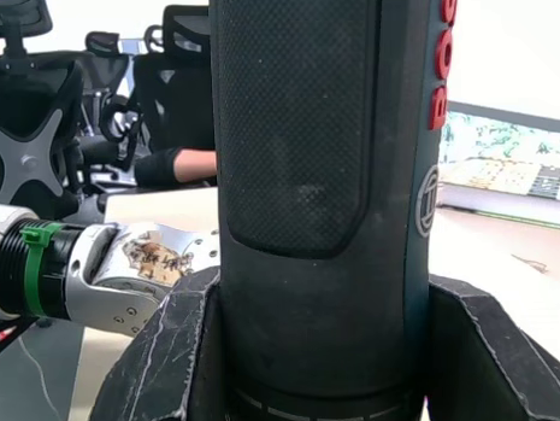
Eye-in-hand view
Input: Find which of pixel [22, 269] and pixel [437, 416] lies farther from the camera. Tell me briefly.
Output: Pixel [22, 269] is farther.
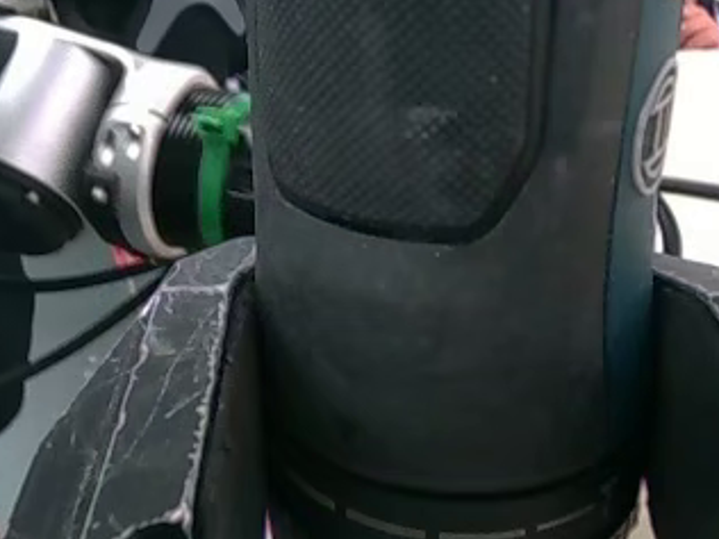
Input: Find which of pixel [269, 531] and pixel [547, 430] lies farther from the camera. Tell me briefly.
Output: Pixel [269, 531] is farther.
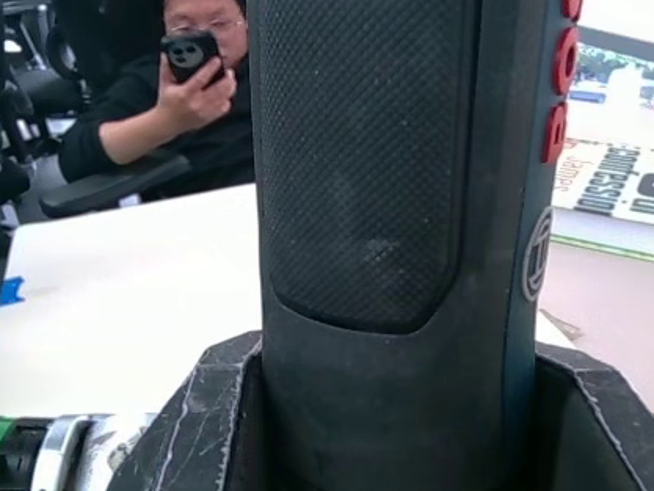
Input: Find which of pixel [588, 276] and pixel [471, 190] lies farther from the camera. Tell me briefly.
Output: Pixel [588, 276] is farther.
